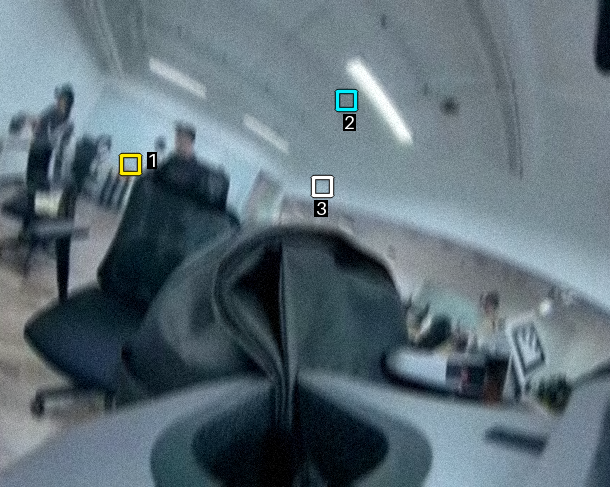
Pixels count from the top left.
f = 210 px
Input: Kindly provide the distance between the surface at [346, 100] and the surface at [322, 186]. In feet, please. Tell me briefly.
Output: Just about 6 feet.
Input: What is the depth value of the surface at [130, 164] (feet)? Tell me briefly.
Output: Depth: 13 feet.
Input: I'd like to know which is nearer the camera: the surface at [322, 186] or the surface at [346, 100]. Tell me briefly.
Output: It looks like the surface at [346, 100] is nearer.
